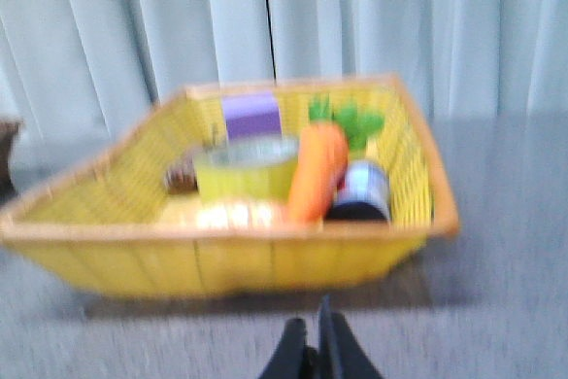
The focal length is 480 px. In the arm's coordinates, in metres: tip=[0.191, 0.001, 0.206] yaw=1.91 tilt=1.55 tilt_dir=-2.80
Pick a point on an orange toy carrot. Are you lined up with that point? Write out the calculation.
Orange toy carrot: pixel (322, 155)
Going straight down, the gripper lands: below the image
Offset right in the image ≈ 0.005 m
Offset up in the image ≈ 0.251 m
Image right, in the arm's axes = (cos(yaw), sin(yaw)) = (cos(1.91), sin(1.91)) = (-0.333, 0.943)
Image up, in the arm's axes = (-sin(yaw), cos(yaw)) = (-0.943, -0.333)
Move = offset right × image right + offset up × image up = 0.005 × (-0.333, 0.943) + 0.251 × (-0.943, -0.333) = (-0.238, -0.079) m
Goal = tip + move = (0.191, 0.001) + (-0.238, -0.079) = (-0.047, -0.078) m
Distance to move = √((-0.238)² + (-0.079)²) = 0.251 m
Lined up (within 0.02 m)? 0.251 ≥ 0.02, so no
